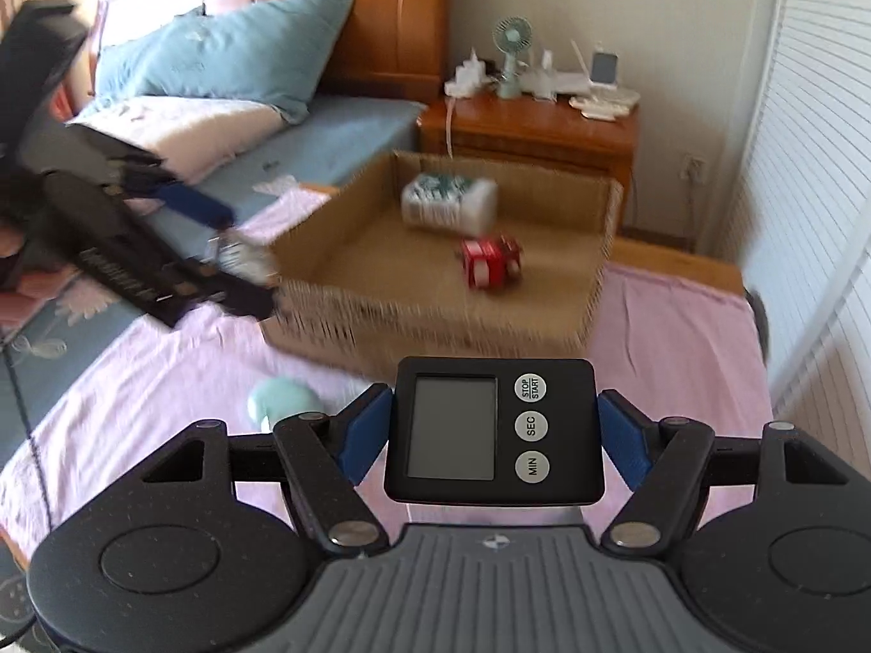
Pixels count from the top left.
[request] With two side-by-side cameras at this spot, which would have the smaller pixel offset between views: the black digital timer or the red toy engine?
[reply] The red toy engine.
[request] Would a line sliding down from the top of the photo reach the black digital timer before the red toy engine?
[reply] No.
